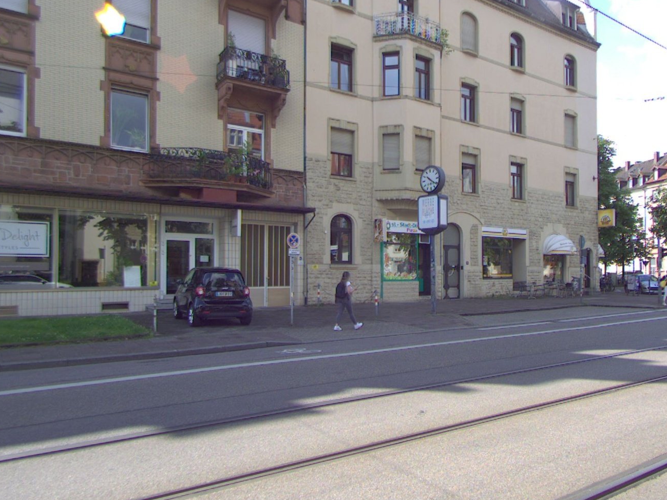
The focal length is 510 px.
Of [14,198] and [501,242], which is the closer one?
[14,198]

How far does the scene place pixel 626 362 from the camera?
7.85 m

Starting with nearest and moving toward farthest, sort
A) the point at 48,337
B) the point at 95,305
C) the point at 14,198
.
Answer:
the point at 48,337
the point at 14,198
the point at 95,305

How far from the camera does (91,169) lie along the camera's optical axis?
52.8ft

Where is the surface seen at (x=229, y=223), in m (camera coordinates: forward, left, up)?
(18.29, 3.69, 0.91)

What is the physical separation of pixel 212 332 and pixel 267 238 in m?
7.91

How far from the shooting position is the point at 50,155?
15.5 m

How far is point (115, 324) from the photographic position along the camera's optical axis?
38.4 ft

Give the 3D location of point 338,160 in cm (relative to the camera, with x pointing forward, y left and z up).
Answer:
(2185, -25, 370)

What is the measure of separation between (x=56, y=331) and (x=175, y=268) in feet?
39.9

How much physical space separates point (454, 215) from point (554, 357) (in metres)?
16.7

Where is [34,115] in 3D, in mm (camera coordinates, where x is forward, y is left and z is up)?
(15346, 8817, 3810)

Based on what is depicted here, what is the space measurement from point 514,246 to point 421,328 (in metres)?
15.8

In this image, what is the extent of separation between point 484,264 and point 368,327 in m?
14.8

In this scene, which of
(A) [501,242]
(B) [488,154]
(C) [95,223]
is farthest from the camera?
(A) [501,242]

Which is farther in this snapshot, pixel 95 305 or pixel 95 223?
pixel 95 223

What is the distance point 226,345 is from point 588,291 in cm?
2424

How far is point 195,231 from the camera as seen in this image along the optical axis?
1841 centimetres

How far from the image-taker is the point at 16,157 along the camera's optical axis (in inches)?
592

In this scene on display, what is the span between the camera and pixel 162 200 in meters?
17.1

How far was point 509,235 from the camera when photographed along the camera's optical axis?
2815 centimetres

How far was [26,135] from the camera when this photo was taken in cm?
1514
